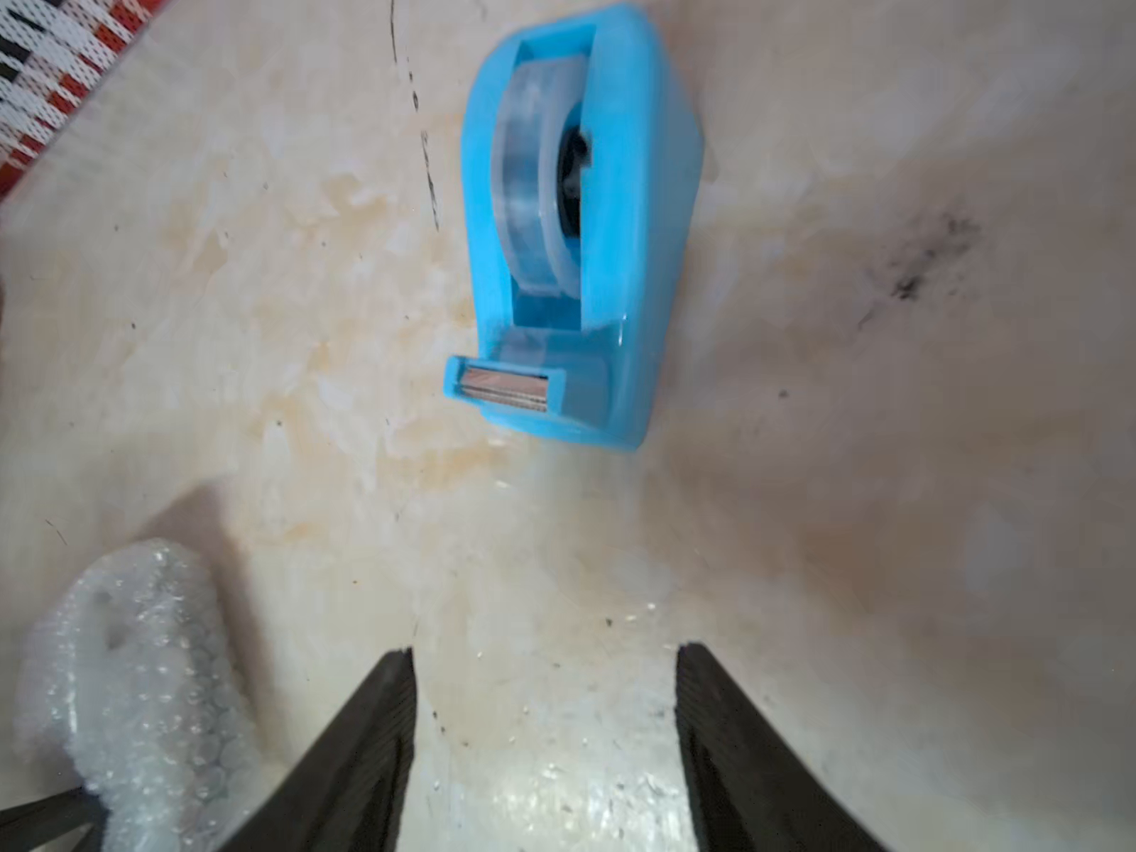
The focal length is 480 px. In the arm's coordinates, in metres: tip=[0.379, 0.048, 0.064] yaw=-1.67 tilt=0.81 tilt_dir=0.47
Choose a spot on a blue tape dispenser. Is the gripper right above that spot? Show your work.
Blue tape dispenser: pixel (579, 236)
Going straight down, the gripper lands at: (624, 638)
Error right in the image ≈ 0.004 m
Error up in the image ≈ 0.097 m
Image right, in the arm's axes = (cos(yaw), sin(yaw)) = (cos(-1.67), sin(-1.67)) = (-0.099, -0.995)
Image up, in the arm's axes = (-sin(yaw), cos(yaw)) = (0.995, -0.099)
Move = error right · image right + error up · image up = 0.004 · (-0.099, -0.995) + 0.097 · (0.995, -0.099) = (0.096, -0.014) m
Goal = tip + move = (0.379, 0.048) + (0.096, -0.014) = (0.475, 0.034) m
Distance to move = √(0.096² + (-0.014)²) = 0.097 m
Lined up (within 0.02 m)? 0.097 ≥ 0.02, so no
